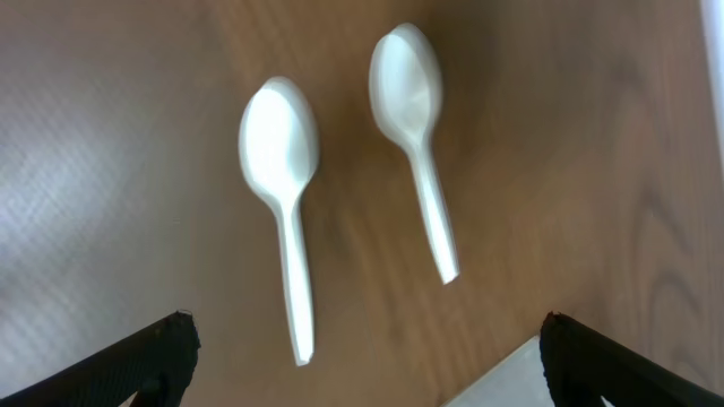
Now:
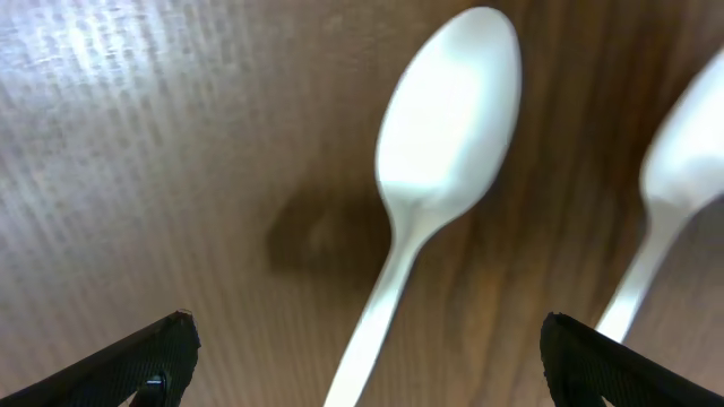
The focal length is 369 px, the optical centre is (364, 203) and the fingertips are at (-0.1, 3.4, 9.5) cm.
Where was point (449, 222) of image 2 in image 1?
[304, 188]
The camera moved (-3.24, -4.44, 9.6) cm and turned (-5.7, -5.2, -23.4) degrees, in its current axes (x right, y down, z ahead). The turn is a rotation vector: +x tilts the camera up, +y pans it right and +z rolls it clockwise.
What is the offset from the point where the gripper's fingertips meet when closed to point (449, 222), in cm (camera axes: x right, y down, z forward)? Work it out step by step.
Match in image 1: (304, 188)
Lens distortion: small
With the camera's turn undone = (304, 188) rotated by (5.7, 5.2, 23.4) degrees = (355, 136)
Parallax in x = 355 - 449 = -94 px
Pixels from centre = 355 - 364 = -9 px
Depth = (focal length * move right - pixels from centre * move ahead) / parallax = (369 * (-3.24) - (-9) * 9.6) / (-94) = (-1195.56 - (-86.4)) / (-94) = -1109.16 / (-94) = 11.8 cm
Right of the camera = (x - centre x) * depth / focal length = (449 - 364) * 11.8 / 369 = 2.7 cm
Down from the camera = (y - centre y) * depth / focal length = (222 - 203) * 11.8 / 369 = 0.6 cm
Offset = (right, down, depth) - fingertips = (2.7, 0.6, 11.8) - (-0.1, 3.4, 9.5) = (2.8, -2.8, 2.3) cm
Between the fingers? no
